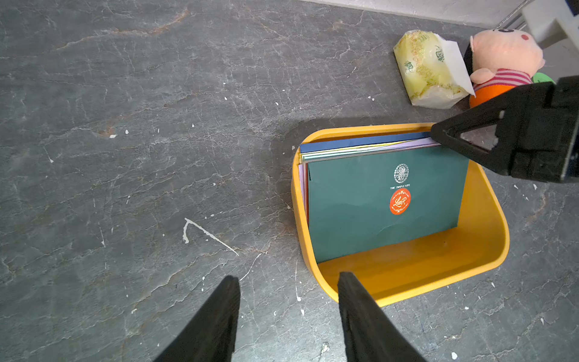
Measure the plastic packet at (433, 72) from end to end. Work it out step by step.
Actual size: about 13.9 cm
Edges: (419, 30), (446, 108)
Size in pixels = sqrt((446 - 419)^2 + (108 - 30)^2) = 83 px
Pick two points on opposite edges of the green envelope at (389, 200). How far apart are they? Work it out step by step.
Actual size: about 10.5 cm
Edges: (383, 152), (395, 243)
Size in pixels = sqrt((395 - 383)^2 + (243 - 152)^2) = 92 px
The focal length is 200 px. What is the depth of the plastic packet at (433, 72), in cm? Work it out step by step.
Depth = focal length * actual size / size in pixels = 200 * 13.9 / 83 = 33.5 cm
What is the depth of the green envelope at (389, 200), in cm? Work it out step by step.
Depth = focal length * actual size / size in pixels = 200 * 10.5 / 92 = 22.8 cm
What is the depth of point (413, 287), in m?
0.18
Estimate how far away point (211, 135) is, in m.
0.26
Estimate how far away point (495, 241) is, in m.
0.22
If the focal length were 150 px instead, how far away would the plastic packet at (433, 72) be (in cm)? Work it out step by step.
Depth = focal length * actual size / size in pixels = 150 * 13.9 / 83 = 25.1 cm
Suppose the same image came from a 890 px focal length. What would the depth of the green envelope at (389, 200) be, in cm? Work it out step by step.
Depth = focal length * actual size / size in pixels = 890 * 10.5 / 92 = 101.6 cm
